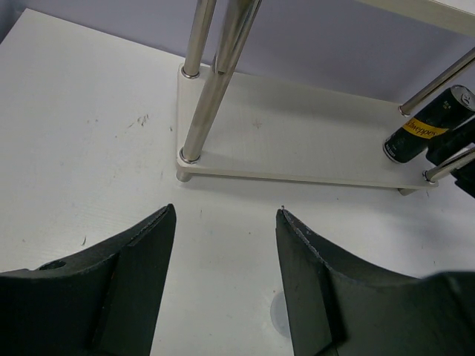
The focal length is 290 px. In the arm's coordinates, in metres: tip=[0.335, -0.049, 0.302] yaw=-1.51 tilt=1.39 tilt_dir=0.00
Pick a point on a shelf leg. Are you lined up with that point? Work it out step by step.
Shelf leg: at (241, 12)
Spot straight below the gripper: (164, 290)
Offset right in the image ≈ 0.004 m
Offset up in the image ≈ 0.163 m
Image right, in the arm's axes = (cos(yaw), sin(yaw)) = (cos(-1.51), sin(-1.51)) = (0.061, -0.998)
Image up, in the arm's axes = (-sin(yaw), cos(yaw)) = (0.998, 0.061)
Move = offset right × image right + offset up × image up = 0.004 × (0.061, -0.998) + 0.163 × (0.998, 0.061) = (0.163, 0.006) m
Goal = tip + move = (0.335, -0.049) + (0.163, 0.006) = (0.498, -0.043) m
Distance to move = √(0.163² + 0.006²) = 0.163 m
Lined up (within 0.02 m)? 0.163 ≥ 0.02, so no
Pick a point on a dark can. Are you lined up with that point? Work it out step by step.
Dark can: at (453, 107)
Spot straight below the gripper: (164, 290)
Offset right in the image ≈ 0.363 m
Offset up in the image ≈ 0.247 m
Image right, in the arm's axes = (cos(yaw), sin(yaw)) = (cos(-1.51), sin(-1.51)) = (0.061, -0.998)
Image up, in the arm's axes = (-sin(yaw), cos(yaw)) = (0.998, 0.061)
Move = offset right × image right + offset up × image up = 0.363 × (0.061, -0.998) + 0.247 × (0.998, 0.061) = (0.269, -0.347) m
Goal = tip + move = (0.335, -0.049) + (0.269, -0.347) = (0.604, -0.396) m
Distance to move = √(0.269² + (-0.347)²) = 0.439 m
Lined up (within 0.02 m)? 0.439 ≥ 0.02, so no
